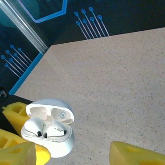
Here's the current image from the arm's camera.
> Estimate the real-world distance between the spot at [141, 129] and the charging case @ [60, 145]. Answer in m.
0.281 m
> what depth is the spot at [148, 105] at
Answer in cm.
40.9 cm
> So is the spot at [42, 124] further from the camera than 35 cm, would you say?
No
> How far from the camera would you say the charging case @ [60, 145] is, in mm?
142 mm
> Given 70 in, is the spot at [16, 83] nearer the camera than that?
Yes
